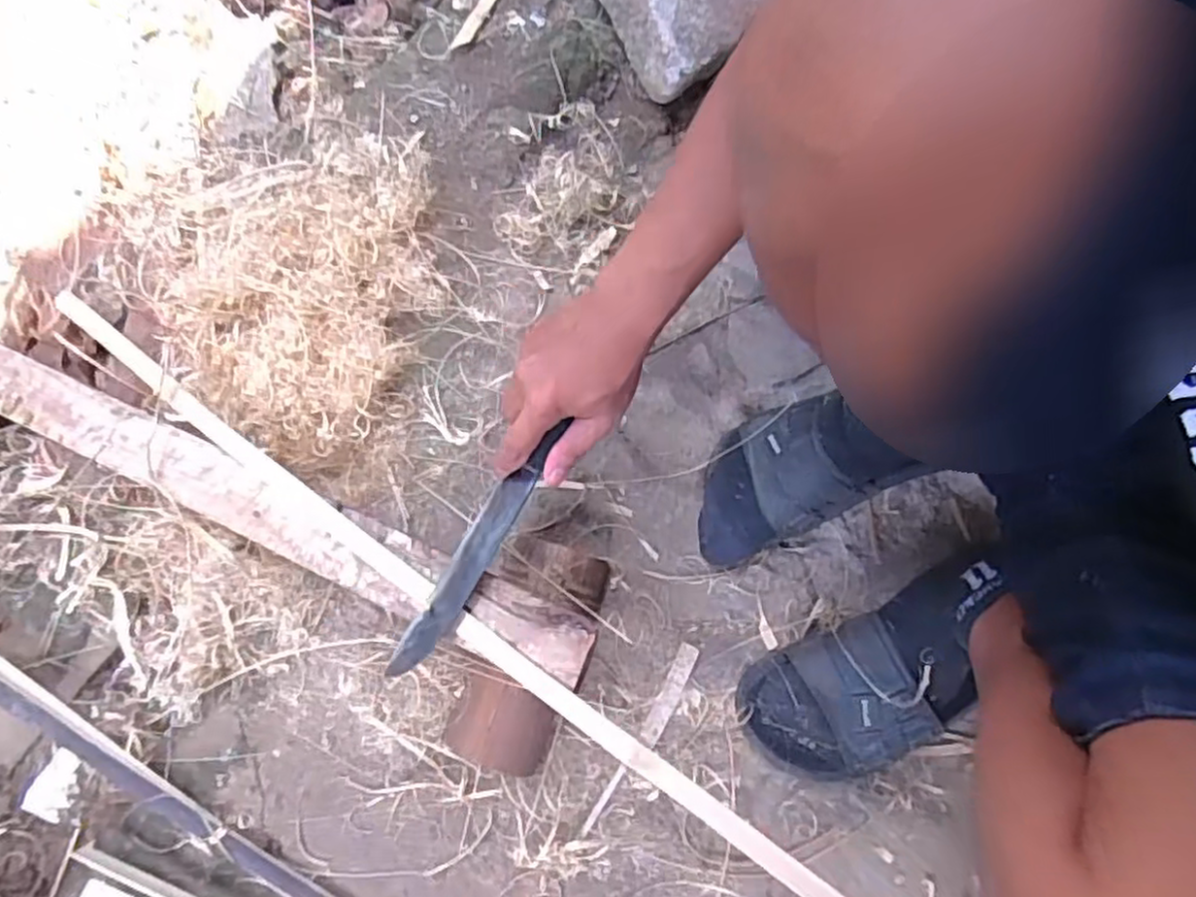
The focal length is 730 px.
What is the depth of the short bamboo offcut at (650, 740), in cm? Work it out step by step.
Endpoints: (689, 643), (583, 837)
Physical size: about 18.3 cm
Size in pixels = sqrt((689 - 583)^2 + (837 - 643)^2) = 221 px
Depth = focal length * physical size / size in pixels = 730 * 18.3 / 221 = 60.4 cm
